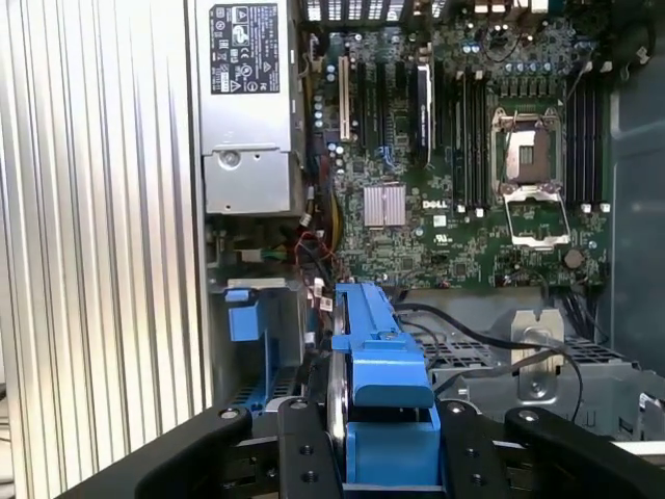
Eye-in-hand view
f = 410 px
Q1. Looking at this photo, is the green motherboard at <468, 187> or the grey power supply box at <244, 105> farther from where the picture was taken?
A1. green motherboard

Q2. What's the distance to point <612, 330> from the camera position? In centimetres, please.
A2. 44.7

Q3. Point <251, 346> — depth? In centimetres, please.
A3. 41.2

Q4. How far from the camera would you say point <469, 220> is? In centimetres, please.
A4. 44.0

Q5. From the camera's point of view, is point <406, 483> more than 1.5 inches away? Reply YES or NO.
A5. YES.

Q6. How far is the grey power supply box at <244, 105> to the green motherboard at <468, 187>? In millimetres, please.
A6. 259

